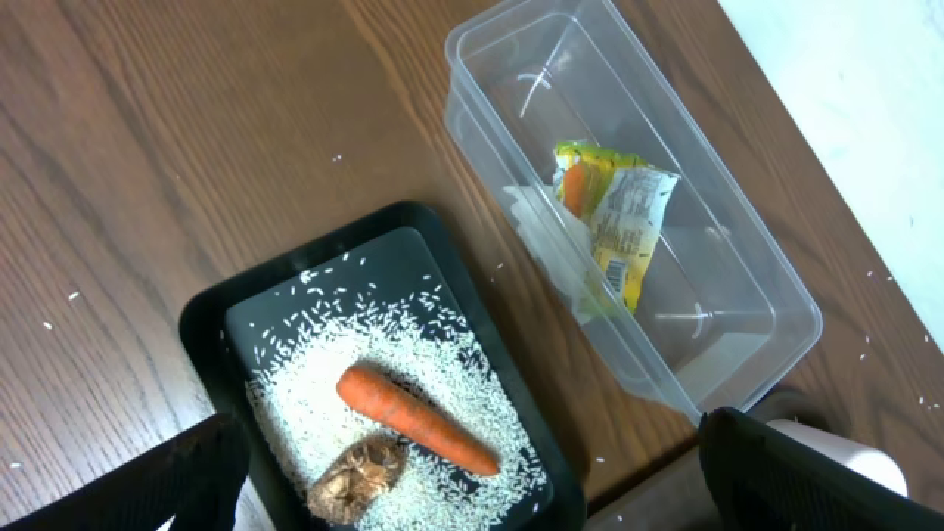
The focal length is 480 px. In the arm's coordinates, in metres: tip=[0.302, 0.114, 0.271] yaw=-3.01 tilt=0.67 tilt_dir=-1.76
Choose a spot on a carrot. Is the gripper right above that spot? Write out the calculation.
Carrot: pixel (369, 391)
Spot straight below the gripper: (382, 371)
Error right in the image ≈ -0.011 m
Error up in the image ≈ -0.013 m
Image right, in the arm's axes = (cos(yaw), sin(yaw)) = (cos(-3.01), sin(-3.01)) = (-0.991, -0.131)
Image up, in the arm's axes = (-sin(yaw), cos(yaw)) = (0.131, -0.991)
Move = error right × image right + error up × image up = -0.011 × (-0.991, -0.131) + (-0.013) × (0.131, -0.991) = (0.009, 0.014) m
New position = tip + move = (0.302, 0.114) + (0.009, 0.014) = (0.311, 0.128) m
Distance to move = √(0.009² + 0.014²) = 0.017 m
Lined up (within 0.02 m)? 0.017 < 0.02, so yes
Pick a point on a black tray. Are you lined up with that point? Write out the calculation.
Black tray: pixel (224, 362)
Spot straight below the gripper: (382, 371)
Error right in the image ≈ -0.110 m
Error up in the image ≈ 0.006 m
Image right, in the arm's axes = (cos(yaw), sin(yaw)) = (cos(-3.01), sin(-3.01)) = (-0.991, -0.131)
Image up, in the arm's axes = (-sin(yaw), cos(yaw)) = (0.131, -0.991)
Move = error right × image right + error up × image up = -0.110 × (-0.991, -0.131) + 0.006 × (0.131, -0.991) = (0.110, 0.008) m
New position = tip + move = (0.302, 0.114) + (0.110, 0.008) = (0.412, 0.122) m
Distance to move = √(0.110² + 0.008²) = 0.110 m
Lined up (within 0.02 m)? 0.110 ≥ 0.02, so no
